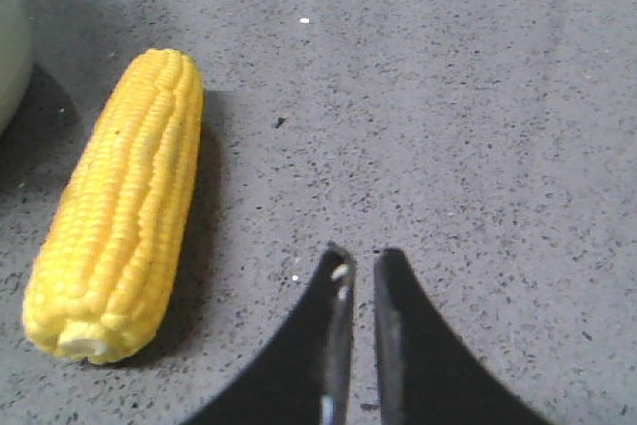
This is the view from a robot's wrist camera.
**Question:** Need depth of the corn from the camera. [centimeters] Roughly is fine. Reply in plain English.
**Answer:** About 24 centimetres from the camera.

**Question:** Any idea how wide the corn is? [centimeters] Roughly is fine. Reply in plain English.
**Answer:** 5 centimetres wide.

